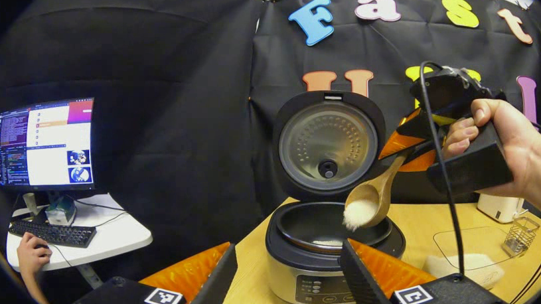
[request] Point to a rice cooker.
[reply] (x=326, y=248)
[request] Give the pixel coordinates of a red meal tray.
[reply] not in this picture
